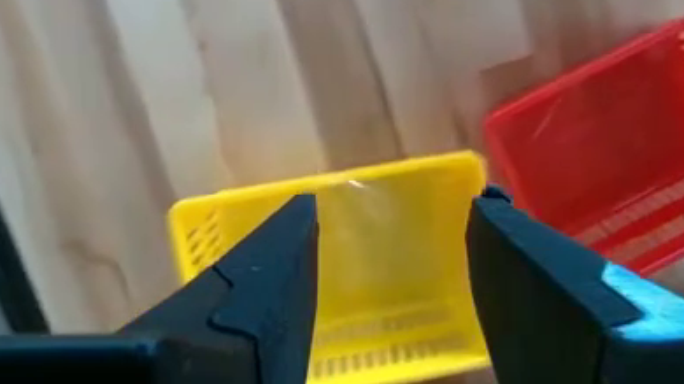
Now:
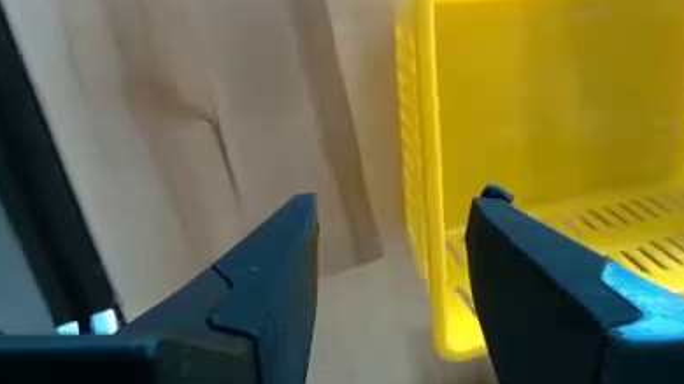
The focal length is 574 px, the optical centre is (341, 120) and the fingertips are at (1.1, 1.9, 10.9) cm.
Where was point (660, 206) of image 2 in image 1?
[429, 315]
